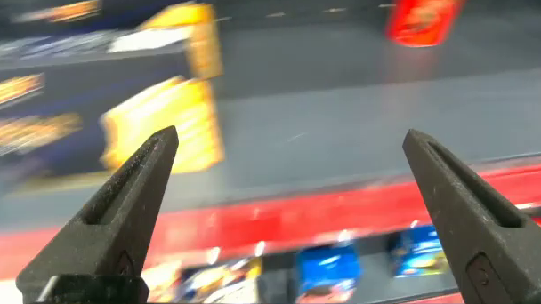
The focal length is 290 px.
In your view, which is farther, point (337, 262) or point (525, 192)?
point (337, 262)

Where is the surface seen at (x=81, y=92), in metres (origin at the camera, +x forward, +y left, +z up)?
(0.179, 0.118, 0.038)

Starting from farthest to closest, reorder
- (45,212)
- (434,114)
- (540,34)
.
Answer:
1. (540,34)
2. (434,114)
3. (45,212)

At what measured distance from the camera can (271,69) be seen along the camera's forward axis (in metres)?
0.329

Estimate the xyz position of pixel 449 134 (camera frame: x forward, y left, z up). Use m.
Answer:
(0.270, -0.167, 0.016)

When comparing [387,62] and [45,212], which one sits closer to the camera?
[45,212]

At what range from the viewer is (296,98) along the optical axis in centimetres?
29.8

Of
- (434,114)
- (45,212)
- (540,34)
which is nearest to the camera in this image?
(45,212)

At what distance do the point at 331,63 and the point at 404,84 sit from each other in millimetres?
84

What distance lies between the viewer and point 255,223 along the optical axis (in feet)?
0.722

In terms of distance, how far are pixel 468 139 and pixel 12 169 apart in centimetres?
37.5

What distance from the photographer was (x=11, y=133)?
18.9 centimetres

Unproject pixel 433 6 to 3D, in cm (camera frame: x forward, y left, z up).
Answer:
(33.9, -19.1, 17.0)

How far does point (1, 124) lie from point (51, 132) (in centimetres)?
2.7

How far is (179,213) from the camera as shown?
21.4cm

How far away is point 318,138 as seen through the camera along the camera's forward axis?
0.262 metres

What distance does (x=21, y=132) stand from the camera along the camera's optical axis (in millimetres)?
191

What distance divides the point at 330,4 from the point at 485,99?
0.230 metres

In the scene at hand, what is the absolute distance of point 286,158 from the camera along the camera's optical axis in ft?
0.804

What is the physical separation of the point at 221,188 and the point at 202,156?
0.093 ft

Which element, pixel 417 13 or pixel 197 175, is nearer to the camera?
pixel 197 175

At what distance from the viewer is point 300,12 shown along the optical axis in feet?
1.318
